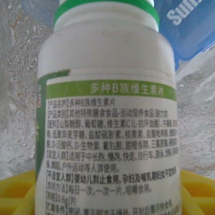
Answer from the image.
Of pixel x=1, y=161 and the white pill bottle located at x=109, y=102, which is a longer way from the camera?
Pixel x=1, y=161 is further.
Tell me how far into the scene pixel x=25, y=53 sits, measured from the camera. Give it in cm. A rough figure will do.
Roughly 15 cm.
